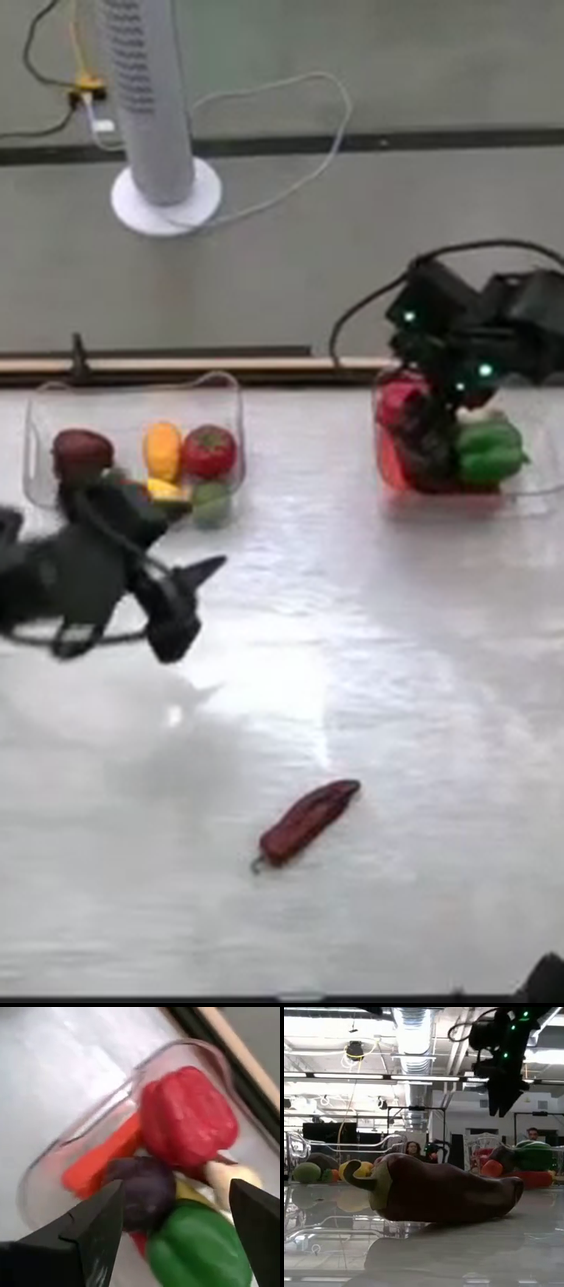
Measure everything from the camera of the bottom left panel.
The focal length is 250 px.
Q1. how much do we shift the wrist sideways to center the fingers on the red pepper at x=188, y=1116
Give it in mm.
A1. right 16

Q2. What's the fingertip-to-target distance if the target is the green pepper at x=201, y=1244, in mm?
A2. 92

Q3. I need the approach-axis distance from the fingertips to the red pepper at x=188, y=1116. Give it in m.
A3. 0.09

